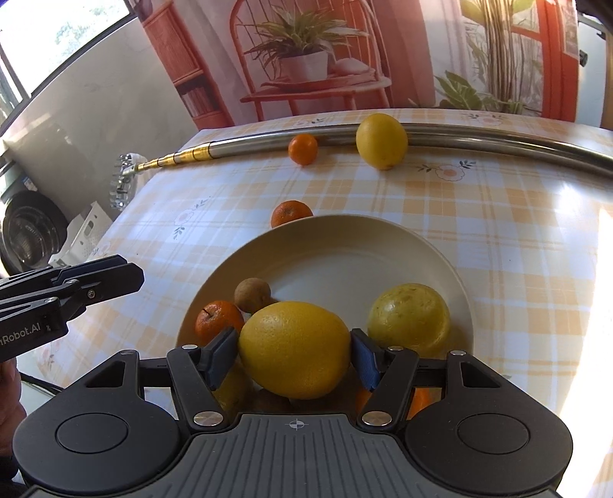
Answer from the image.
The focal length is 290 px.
- Say which is more distant from the camera: the yellow-green fruit @ [410, 318] or the small brown fruit @ [253, 295].
- The small brown fruit
- How wide must the gripper open to fit around the big yellow citrus?
- 1.9 in
- Say the depth of the cream bowl.
- 8.5 in
